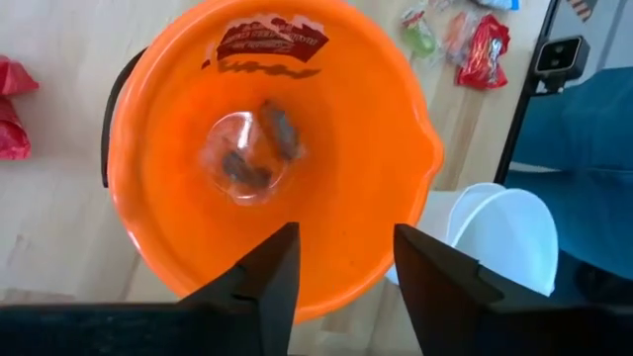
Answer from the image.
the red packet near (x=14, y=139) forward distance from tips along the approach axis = 9.6 cm.
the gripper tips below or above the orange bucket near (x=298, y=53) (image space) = Below.
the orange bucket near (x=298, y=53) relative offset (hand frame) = Left by 2.4 cm, up by 6.2 cm and forward by 11.9 cm.
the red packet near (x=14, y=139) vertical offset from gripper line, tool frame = Up by 1.2 cm.
